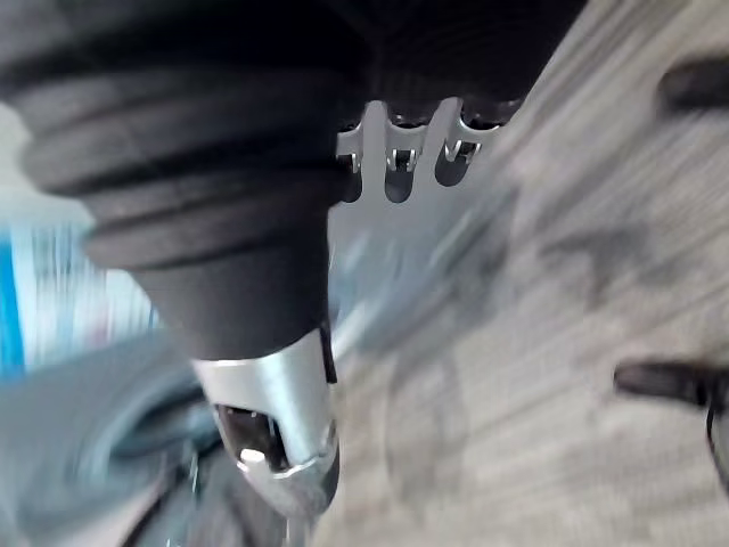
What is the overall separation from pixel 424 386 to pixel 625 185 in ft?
1.708

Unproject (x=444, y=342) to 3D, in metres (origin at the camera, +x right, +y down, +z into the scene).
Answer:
(0.185, 0.115, 0.712)

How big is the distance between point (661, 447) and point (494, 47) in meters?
0.718

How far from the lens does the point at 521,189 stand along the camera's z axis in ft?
1.809

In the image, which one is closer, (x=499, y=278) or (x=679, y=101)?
(x=679, y=101)

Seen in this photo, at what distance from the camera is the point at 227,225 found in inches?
2.05

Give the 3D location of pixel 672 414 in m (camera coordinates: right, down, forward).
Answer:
(0.473, 0.190, 0.509)

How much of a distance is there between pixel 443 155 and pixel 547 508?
76.8 cm

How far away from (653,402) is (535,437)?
0.199 meters

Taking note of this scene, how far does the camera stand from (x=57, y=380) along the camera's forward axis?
19.9 centimetres

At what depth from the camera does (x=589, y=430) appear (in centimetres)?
58.7

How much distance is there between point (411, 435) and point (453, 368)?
0.233 metres

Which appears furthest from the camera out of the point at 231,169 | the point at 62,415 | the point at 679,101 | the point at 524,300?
the point at 524,300

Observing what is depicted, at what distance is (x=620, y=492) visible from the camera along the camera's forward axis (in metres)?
0.581

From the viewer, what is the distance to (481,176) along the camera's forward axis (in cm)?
58.2

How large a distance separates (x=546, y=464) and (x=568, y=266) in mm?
382

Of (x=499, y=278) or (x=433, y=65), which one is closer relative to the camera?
(x=433, y=65)

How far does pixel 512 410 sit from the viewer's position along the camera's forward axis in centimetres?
66.1

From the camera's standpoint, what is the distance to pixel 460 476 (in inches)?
30.41

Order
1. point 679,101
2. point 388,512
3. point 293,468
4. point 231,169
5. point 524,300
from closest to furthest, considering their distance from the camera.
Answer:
point 231,169, point 293,468, point 679,101, point 524,300, point 388,512

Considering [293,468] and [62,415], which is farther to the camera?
[62,415]

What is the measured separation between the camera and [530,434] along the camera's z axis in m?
0.652

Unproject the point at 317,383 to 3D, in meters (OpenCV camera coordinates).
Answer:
(-0.009, 0.022, 0.080)
